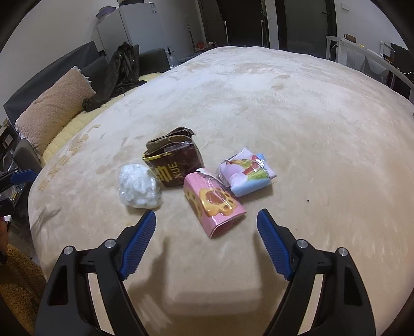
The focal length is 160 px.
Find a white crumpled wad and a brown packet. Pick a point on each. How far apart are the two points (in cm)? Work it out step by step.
White crumpled wad: at (138, 185), depth ≈ 15.3 cm
Brown packet: at (175, 160), depth ≈ 15.6 cm
Difference across the image ≈ 4.6 cm
Depth difference = 15.6 - 15.3 = 0.3 cm
Total distance = √(difference across the image² + depth difference²) = √(4.6² + 0.3²) = 4.6 cm
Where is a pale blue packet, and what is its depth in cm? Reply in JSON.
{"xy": [247, 171], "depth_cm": 14.6}
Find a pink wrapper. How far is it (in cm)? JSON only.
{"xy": [214, 204], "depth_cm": 13.6}
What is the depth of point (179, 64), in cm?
201.6
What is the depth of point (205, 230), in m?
0.138
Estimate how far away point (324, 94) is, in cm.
27.0
